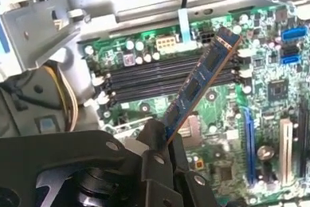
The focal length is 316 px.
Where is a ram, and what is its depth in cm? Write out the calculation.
Location: (202, 78)
Opposite edges: (165, 135), (231, 34)
Span in pixels = sqrt((231 - 165)**2 + (135 - 34)**2) = 121 px
Real span ~ 5.3 cm
Depth = focal length * real span / span in pixels = 316 * 5.3 / 121 = 13.8 cm
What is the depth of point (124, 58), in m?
0.321
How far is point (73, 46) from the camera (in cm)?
33.3
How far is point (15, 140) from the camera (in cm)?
8.7
